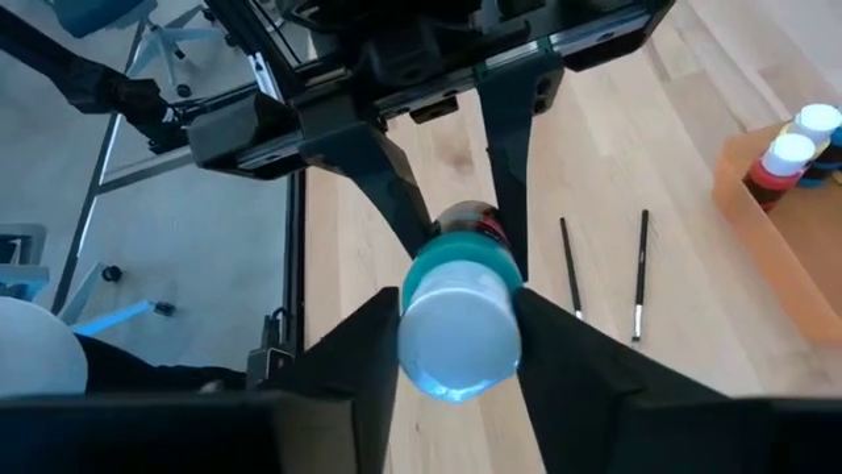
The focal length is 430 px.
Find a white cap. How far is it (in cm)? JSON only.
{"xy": [457, 333], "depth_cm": 9.0}
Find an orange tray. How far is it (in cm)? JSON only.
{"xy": [787, 262], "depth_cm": 33.3}
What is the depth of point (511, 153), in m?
0.152
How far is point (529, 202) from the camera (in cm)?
48.7
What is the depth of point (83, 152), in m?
2.361
